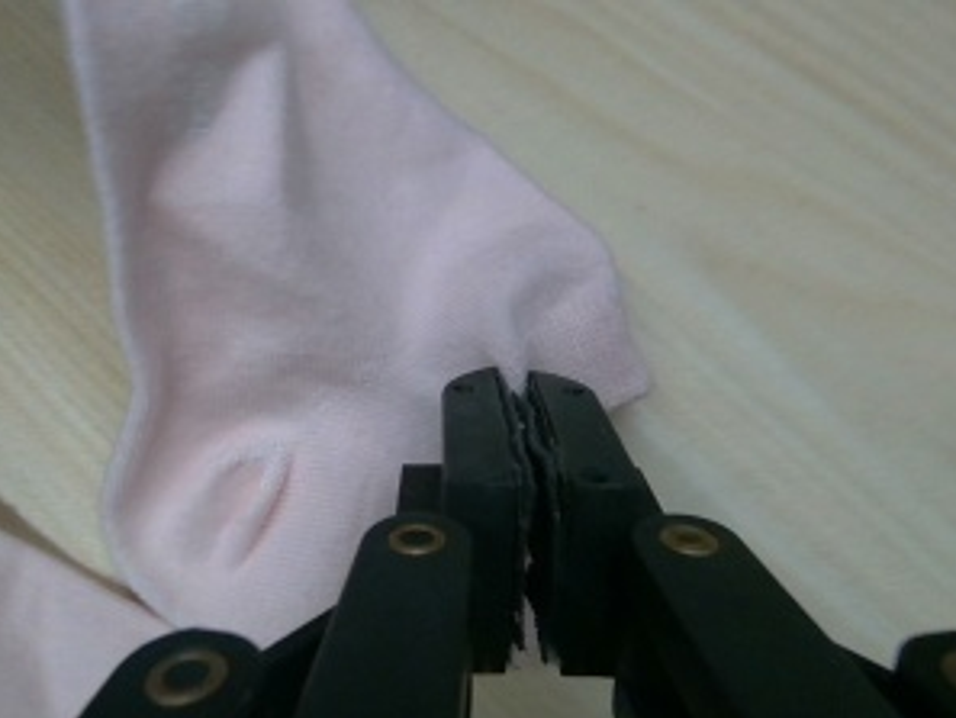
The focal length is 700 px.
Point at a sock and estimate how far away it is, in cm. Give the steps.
Position in the image: (346, 262)
Endpoints: (123, 325), (617, 285)
Apparent size = √((617 - 123)² + (325 - 285)²) = 496 px
Physical size ≈ 7.8 cm
Depth = focal length × physical size / apparent size = 700 × 7.8 / 496 = 11.0 cm
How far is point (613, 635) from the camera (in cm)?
7.6
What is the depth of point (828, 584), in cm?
12.1
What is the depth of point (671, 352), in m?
0.13
